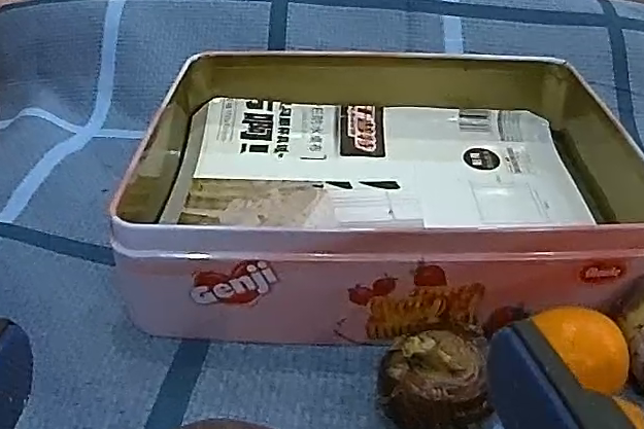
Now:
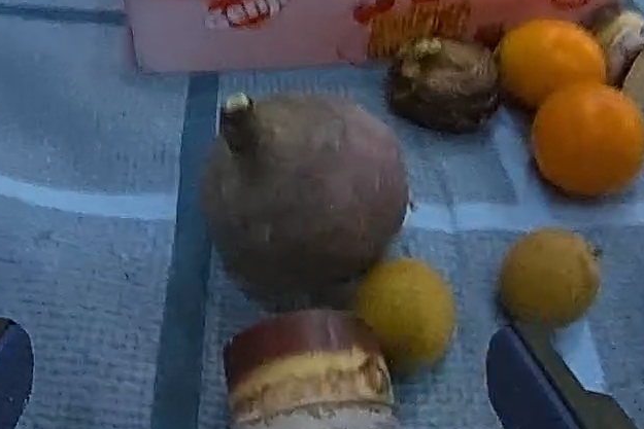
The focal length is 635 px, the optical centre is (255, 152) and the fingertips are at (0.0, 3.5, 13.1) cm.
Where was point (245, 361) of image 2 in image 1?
out of view
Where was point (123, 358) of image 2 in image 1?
out of view
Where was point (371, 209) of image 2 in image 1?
out of view
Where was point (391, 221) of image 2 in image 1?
out of view
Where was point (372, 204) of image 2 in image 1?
out of view
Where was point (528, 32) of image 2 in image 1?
[543, 323]
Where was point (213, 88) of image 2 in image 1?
[198, 362]
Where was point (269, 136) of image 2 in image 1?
out of view
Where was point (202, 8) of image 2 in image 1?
[188, 283]
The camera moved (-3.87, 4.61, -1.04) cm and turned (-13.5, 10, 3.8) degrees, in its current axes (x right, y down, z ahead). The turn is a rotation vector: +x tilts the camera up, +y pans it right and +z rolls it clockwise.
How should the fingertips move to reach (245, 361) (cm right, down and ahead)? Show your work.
Match in image 1: out of view, so can't triangulate
Depth ≈ 11.9 cm
Right of the camera ≈ -0.2 cm
Down from the camera ≈ 4.1 cm
From the fingertips = (right, down, depth) - fingertips = (-0.2, 4.1, 11.9) - (0.0, 3.5, 13.1) = (-0.2, 0.6, -1.2) cm
Would the fingertips close on that exact spot? yes
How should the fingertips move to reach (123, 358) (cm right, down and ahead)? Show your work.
Match in image 1: out of view, so can't triangulate
Depth ≈ 14.5 cm
Right of the camera ≈ -3.2 cm
Down from the camera ≈ 5.0 cm
From the fingertips = (right, down, depth) - fingertips = (-3.2, 5.0, 14.5) - (0.0, 3.5, 13.1) = (-3.2, 1.5, 1.4) cm
Would the fingertips close on that exact spot? no
